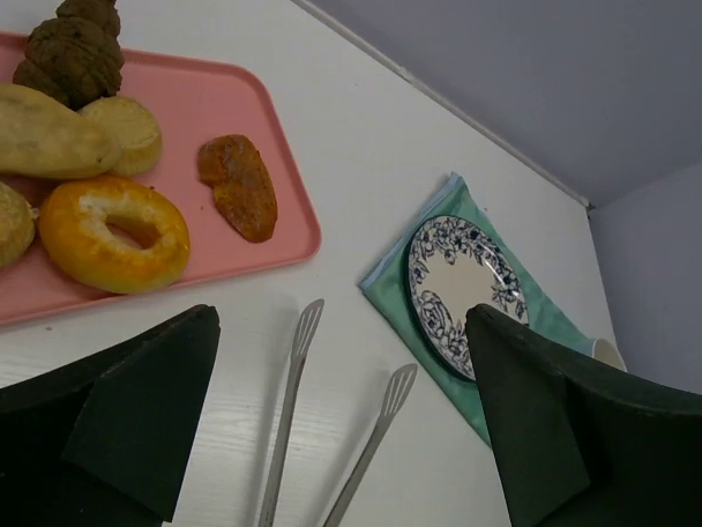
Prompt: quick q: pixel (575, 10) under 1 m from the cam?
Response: yes

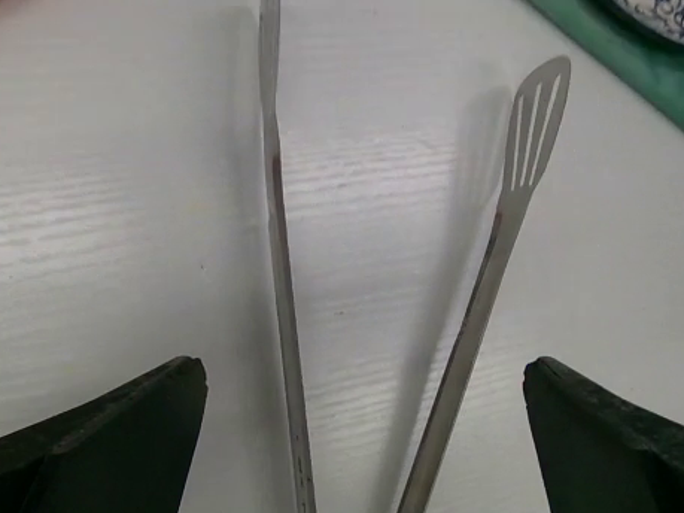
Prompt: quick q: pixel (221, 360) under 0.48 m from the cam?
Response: yes

